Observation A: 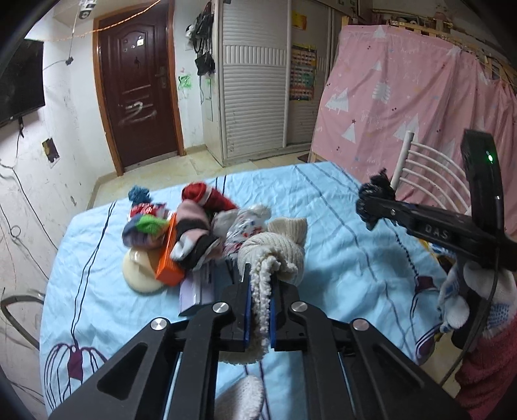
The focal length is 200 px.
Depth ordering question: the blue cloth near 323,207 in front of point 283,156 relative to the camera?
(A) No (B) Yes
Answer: (B)
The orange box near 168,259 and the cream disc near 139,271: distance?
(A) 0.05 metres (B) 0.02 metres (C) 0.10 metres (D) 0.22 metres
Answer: (A)
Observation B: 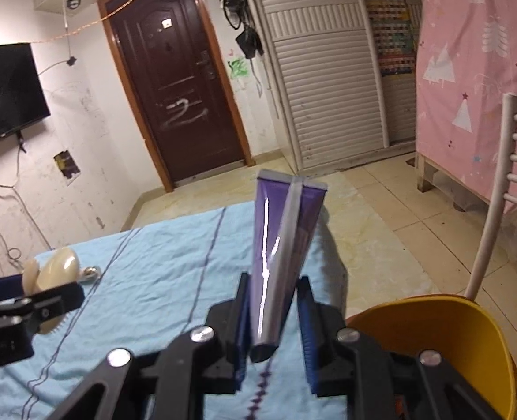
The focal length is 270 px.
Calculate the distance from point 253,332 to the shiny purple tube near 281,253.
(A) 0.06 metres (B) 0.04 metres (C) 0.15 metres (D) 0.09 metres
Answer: (B)
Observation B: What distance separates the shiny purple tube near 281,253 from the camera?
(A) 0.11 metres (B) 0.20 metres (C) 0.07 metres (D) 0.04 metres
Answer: (A)
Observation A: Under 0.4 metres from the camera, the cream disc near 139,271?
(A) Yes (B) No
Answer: (A)
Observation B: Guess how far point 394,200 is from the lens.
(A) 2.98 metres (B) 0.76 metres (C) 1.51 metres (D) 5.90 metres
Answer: (C)
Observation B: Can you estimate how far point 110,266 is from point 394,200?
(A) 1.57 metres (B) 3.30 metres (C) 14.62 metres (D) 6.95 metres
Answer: (A)
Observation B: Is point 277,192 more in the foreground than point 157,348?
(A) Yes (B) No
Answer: (A)
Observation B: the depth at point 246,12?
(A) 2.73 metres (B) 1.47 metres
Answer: (B)
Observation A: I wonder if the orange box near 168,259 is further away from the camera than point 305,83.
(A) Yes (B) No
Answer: (B)
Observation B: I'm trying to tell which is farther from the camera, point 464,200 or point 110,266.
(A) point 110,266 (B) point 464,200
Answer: (B)
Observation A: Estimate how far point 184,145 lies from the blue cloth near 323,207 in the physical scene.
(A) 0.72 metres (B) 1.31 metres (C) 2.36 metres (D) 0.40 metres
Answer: (C)
